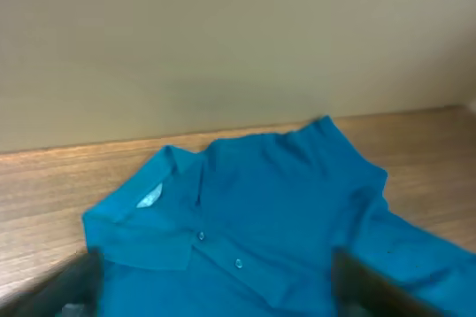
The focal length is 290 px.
The forward offset of the button placket located at (218, 251) from the gripper's fingertips along the gripper's pointing direction is 21.5 centimeters.
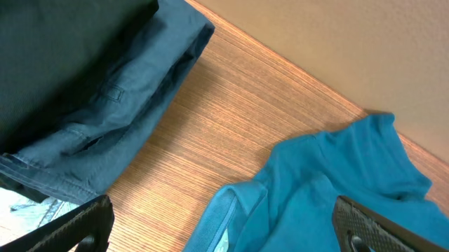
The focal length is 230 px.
The forward offset of the collar located at (231, 217) from the gripper's fingertips along the gripper's pointing direction is 14.1 centimeters.
